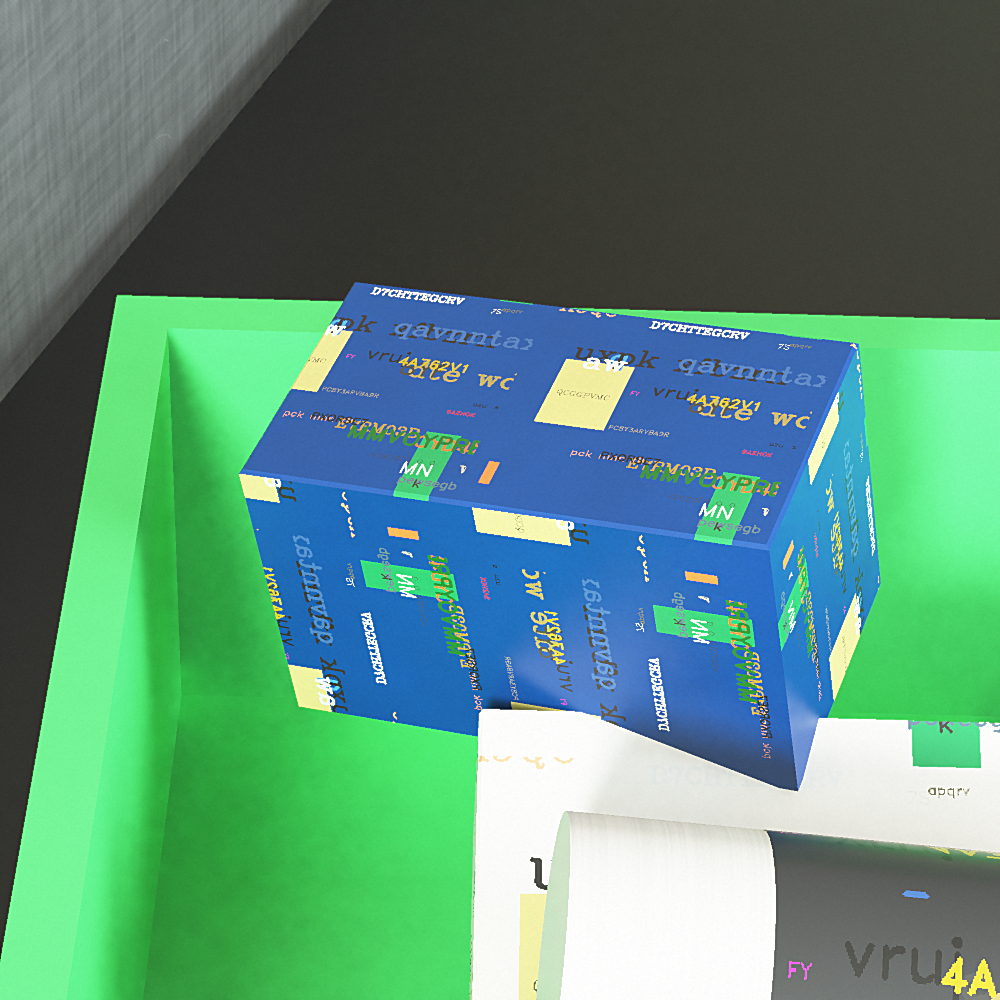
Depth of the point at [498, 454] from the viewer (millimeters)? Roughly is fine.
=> 707 millimetres
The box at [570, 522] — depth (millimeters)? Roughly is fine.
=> 689 millimetres
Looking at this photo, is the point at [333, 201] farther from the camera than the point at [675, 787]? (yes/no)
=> Yes
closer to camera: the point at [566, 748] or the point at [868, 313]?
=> The point at [566, 748]
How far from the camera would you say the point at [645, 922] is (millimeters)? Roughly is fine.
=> 640 millimetres
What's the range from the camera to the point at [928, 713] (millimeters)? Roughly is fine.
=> 886 millimetres
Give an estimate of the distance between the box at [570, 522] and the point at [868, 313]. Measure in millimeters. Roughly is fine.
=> 373 millimetres
